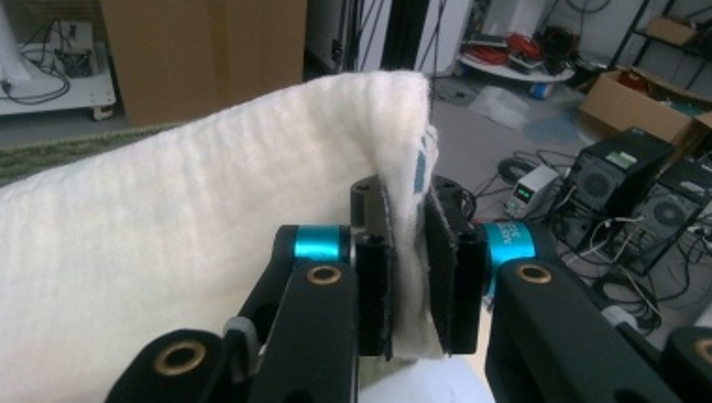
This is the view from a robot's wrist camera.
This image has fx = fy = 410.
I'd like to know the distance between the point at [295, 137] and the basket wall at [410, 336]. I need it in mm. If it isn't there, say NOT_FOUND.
NOT_FOUND
Distance of the point at [634, 72] from camera < 5000 mm? Answer yes or no.
yes
Point to the small blue tag. If it isn't there, say NOT_FOUND.
[418, 171]
